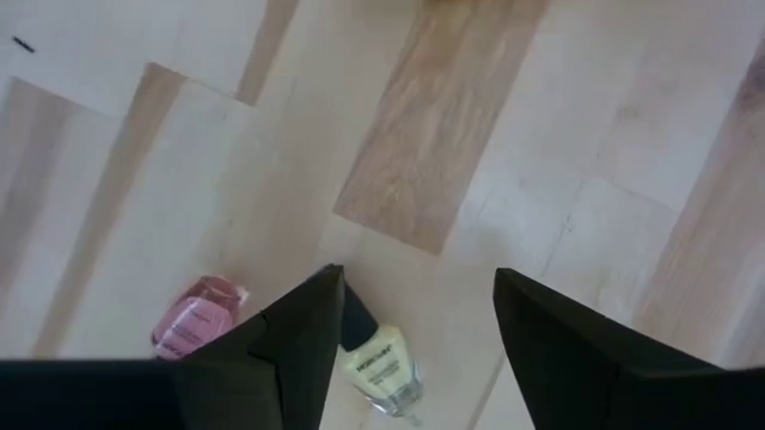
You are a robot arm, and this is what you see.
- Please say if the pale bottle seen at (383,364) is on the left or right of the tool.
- Left.
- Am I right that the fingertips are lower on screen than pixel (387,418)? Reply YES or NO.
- NO.
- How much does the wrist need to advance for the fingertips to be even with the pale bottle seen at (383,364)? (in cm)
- 2.1 centimetres.
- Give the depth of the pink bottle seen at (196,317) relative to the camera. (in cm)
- 13.6 centimetres.
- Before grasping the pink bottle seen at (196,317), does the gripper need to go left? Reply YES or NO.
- YES.
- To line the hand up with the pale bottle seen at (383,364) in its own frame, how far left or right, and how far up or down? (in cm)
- Left by 1.1 centimetres, then down by 4.8 centimetres.
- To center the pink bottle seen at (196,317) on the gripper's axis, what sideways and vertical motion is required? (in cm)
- Left by 7.7 centimetres, then down by 2.5 centimetres.
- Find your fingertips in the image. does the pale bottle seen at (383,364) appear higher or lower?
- Lower.
